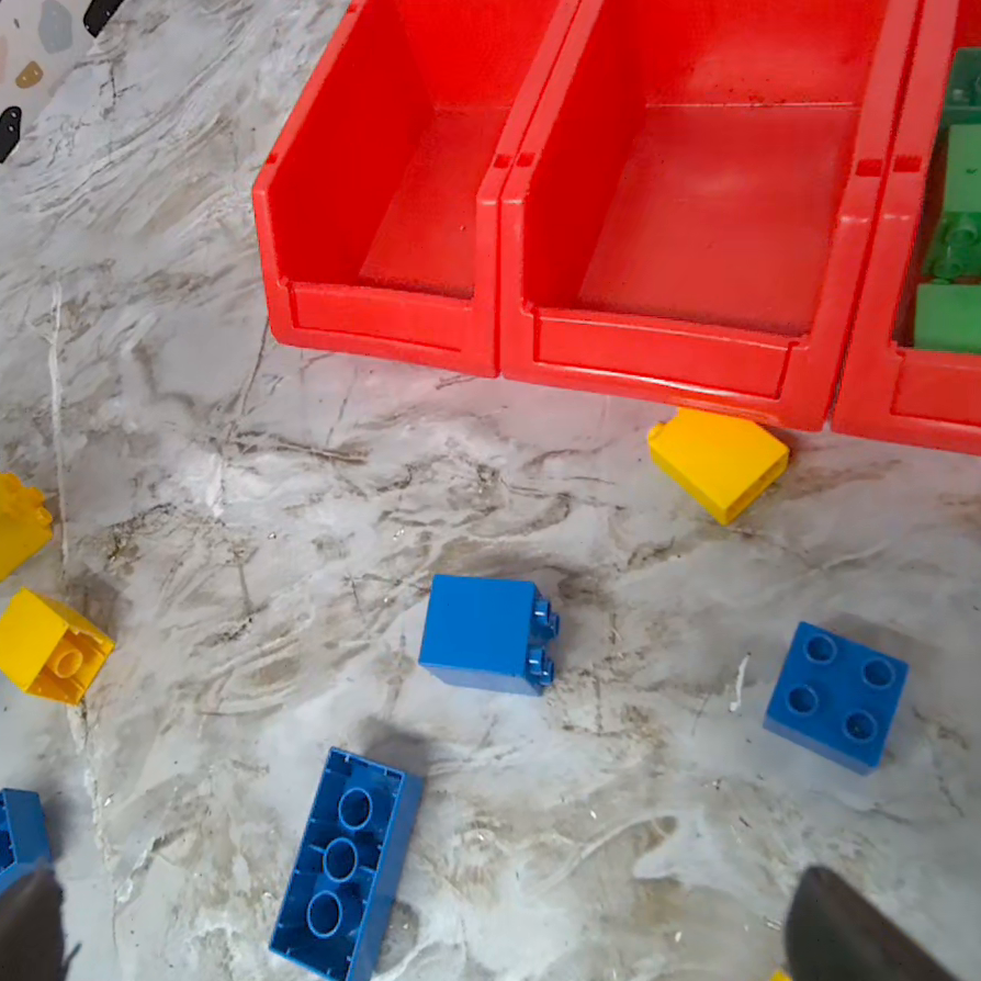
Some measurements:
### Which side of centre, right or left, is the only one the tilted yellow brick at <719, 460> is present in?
right

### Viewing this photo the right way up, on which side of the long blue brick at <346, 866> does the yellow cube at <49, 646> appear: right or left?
left

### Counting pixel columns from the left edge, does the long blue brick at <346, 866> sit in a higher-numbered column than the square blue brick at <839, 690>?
no

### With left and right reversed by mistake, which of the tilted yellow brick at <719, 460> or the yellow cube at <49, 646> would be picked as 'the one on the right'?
the yellow cube

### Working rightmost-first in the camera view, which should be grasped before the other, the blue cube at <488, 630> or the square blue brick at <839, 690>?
the square blue brick

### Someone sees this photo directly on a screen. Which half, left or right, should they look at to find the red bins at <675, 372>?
right

